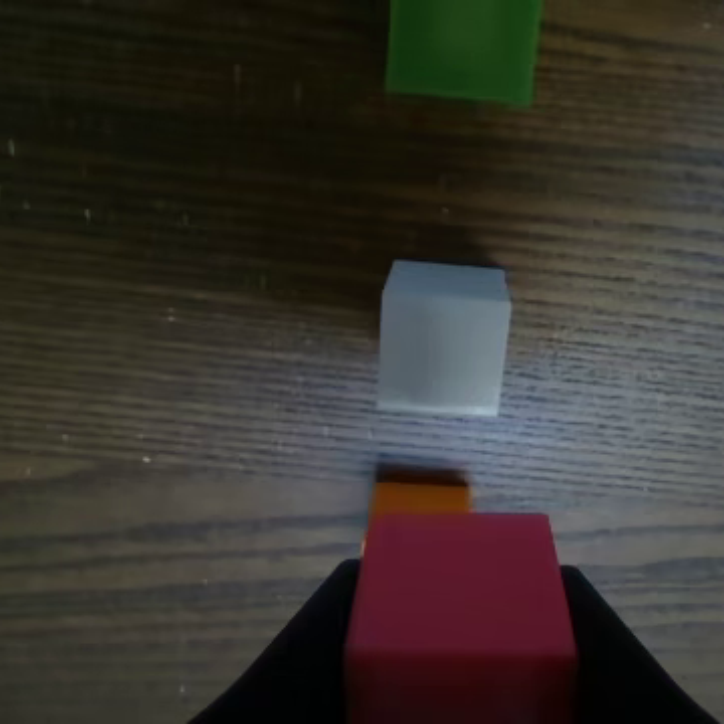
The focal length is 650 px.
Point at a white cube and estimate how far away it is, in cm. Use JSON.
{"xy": [447, 340], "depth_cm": 13.2}
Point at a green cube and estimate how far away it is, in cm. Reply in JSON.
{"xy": [461, 51], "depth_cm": 11.3}
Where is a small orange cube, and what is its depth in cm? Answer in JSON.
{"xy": [421, 493], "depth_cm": 17.5}
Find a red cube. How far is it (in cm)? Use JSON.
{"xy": [461, 586], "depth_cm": 8.2}
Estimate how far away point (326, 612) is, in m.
0.082
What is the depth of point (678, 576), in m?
0.189
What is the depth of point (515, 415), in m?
0.169
